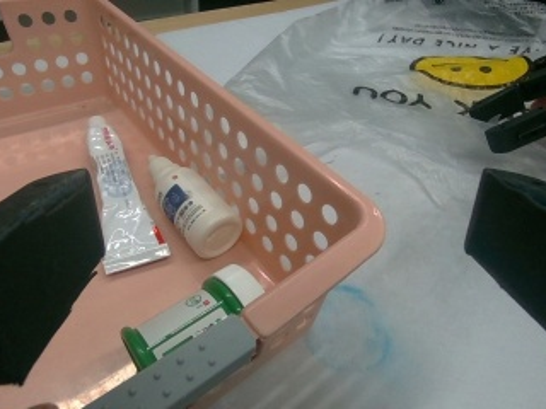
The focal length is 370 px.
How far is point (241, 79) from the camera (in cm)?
36.5
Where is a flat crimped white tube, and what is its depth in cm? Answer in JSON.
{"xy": [118, 196], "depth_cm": 21.8}
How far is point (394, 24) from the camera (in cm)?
49.8
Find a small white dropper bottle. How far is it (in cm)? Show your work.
Pixel: (191, 208)
Edge pixels: (171, 221), (208, 184)
Span in pixels = √((208 - 171)² + (221 - 184)²) = 52 px
Actual span ≈ 2.9 cm
Depth = focal length × actual span / span in pixels = 370 × 2.9 / 52 = 20.6 cm
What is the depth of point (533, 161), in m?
0.31
